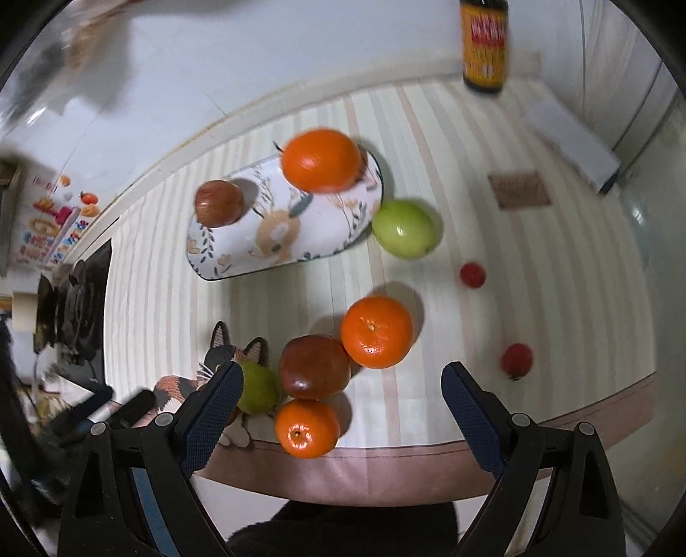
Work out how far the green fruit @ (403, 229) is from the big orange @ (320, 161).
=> 4.1 inches
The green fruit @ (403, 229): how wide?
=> 2.3 inches
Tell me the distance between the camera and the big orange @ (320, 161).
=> 9.2 inches
